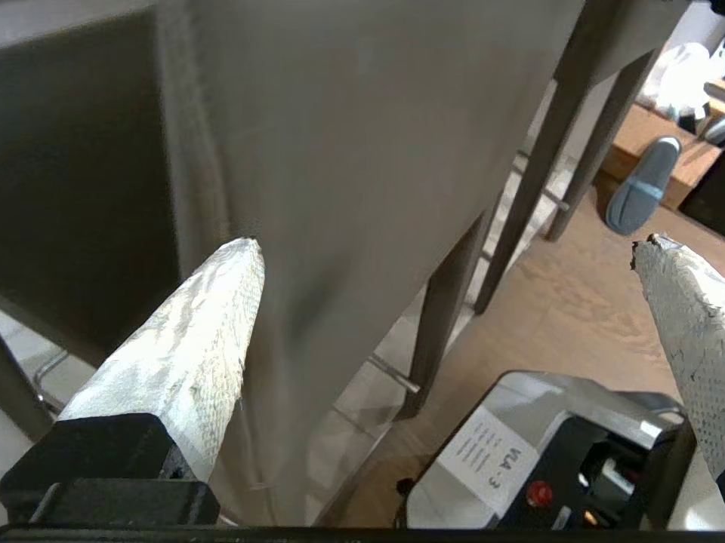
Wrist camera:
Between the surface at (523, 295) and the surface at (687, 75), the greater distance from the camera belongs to the surface at (687, 75).
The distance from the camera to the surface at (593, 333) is 1061 mm.
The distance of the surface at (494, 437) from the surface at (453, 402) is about 296 mm.
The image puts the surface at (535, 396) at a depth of 651 mm.
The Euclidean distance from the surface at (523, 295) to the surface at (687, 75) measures 838 mm.
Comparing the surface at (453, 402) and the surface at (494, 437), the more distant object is the surface at (453, 402).
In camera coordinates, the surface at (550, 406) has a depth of 642 mm.
